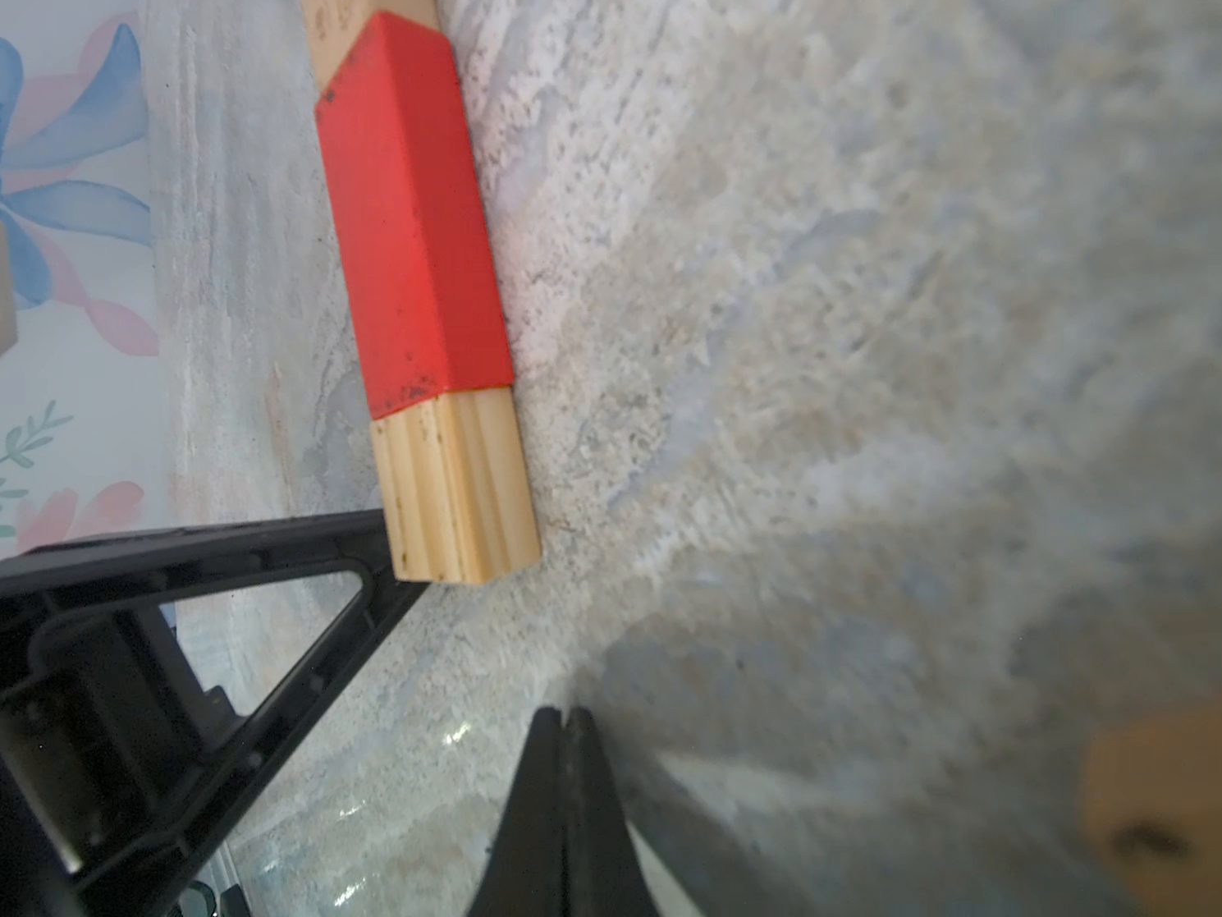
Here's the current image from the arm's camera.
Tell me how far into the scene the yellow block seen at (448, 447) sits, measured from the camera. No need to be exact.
about 9 centimetres
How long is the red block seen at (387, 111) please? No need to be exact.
about 6 centimetres
